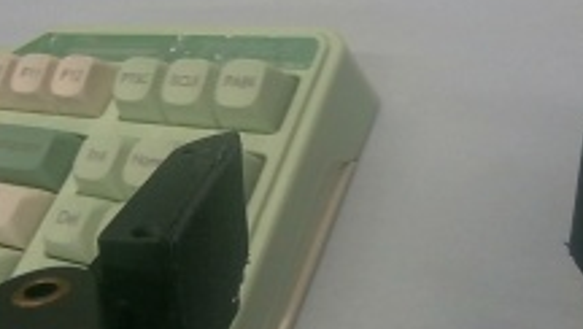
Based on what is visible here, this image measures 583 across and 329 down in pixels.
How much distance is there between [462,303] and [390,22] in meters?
0.11

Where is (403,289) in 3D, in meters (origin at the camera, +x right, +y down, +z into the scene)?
(0.030, 0.033, 0.152)

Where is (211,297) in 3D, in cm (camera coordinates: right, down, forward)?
(-1.1, 1.9, 8.5)

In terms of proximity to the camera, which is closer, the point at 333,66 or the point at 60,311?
the point at 60,311

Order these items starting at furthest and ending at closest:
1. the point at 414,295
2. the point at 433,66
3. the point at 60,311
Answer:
1. the point at 433,66
2. the point at 414,295
3. the point at 60,311

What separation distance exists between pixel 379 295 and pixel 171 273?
9.2 cm

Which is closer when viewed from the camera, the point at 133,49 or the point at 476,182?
the point at 476,182

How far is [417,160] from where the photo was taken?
175 millimetres

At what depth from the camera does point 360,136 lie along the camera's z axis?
182 millimetres

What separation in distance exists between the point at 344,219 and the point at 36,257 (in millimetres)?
86

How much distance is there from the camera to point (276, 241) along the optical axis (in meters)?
0.15

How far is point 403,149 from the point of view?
0.587ft

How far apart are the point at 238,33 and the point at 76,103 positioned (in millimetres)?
54

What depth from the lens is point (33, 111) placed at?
0.670ft

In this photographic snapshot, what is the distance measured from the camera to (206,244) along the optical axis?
0.08m

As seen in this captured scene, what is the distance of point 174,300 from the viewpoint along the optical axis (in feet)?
0.24

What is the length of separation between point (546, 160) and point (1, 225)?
154 mm

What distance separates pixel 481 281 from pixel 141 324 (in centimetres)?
9.6

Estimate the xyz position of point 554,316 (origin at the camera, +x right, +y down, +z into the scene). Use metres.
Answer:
(0.063, 0.036, 0.132)

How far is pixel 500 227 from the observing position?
15.1 cm

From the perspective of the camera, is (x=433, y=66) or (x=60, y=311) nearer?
(x=60, y=311)

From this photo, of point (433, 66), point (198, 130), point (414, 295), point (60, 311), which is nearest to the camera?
point (60, 311)

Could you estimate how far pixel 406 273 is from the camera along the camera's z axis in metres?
0.15
